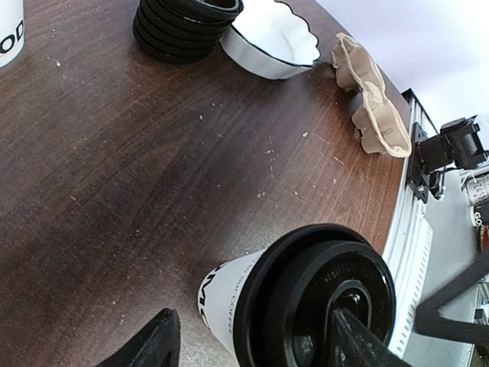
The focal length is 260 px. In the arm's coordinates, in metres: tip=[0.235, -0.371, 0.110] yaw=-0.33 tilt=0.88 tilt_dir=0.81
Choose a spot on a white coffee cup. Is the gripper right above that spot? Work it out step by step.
White coffee cup: pixel (220, 300)
Where the gripper would land: (254, 324)
Offset right in the image ≈ 0.001 m
Offset up in the image ≈ 0.007 m
Image right, in the arm's axes = (cos(yaw), sin(yaw)) = (cos(-0.33), sin(-0.33)) = (0.946, -0.324)
Image up, in the arm's axes = (-sin(yaw), cos(yaw)) = (0.324, 0.946)
Move = offset right × image right + offset up × image up = 0.001 × (0.946, -0.324) + 0.007 × (0.324, 0.946) = (0.003, 0.006) m
Goal = tip + move = (0.235, -0.371) + (0.003, 0.006) = (0.238, -0.365) m
Distance to move = √(0.003² + 0.006²) = 0.007 m
Lined up (within 0.02 m)? 0.007 < 0.02, so yes
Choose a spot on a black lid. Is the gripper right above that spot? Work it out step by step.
Black lid: pixel (286, 306)
Where the gripper would land: (254, 324)
Offset right in the image ≈ 0.003 m
Offset up in the image ≈ 0.009 m
Image right, in the arm's axes = (cos(yaw), sin(yaw)) = (cos(-0.33), sin(-0.33)) = (0.946, -0.324)
Image up, in the arm's axes = (-sin(yaw), cos(yaw)) = (0.324, 0.946)
Move = offset right × image right + offset up × image up = 0.003 × (0.946, -0.324) + 0.009 × (0.324, 0.946) = (0.006, 0.008) m
Goal = tip + move = (0.235, -0.371) + (0.006, 0.008) = (0.241, -0.363) m
Distance to move = √(0.006² + 0.008²) = 0.010 m
Lined up (within 0.02 m)? 0.010 < 0.02, so yes
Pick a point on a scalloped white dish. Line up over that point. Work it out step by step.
Scalloped white dish: pixel (271, 34)
Where the gripper would land: (254, 324)
Offset right in the image ≈ 0.071 m
Offset up in the image ≈ 0.324 m
Image right, in the arm's axes = (cos(yaw), sin(yaw)) = (cos(-0.33), sin(-0.33)) = (0.946, -0.324)
Image up, in the arm's axes = (-sin(yaw), cos(yaw)) = (0.324, 0.946)
Move = offset right × image right + offset up × image up = 0.071 × (0.946, -0.324) + 0.324 × (0.324, 0.946) = (0.172, 0.283) m
Goal = tip + move = (0.235, -0.371) + (0.172, 0.283) = (0.407, -0.088) m
Distance to move = √(0.172² + 0.283²) = 0.331 m
Already lined up (within 0.02 m)? 0.331 ≥ 0.02, so no
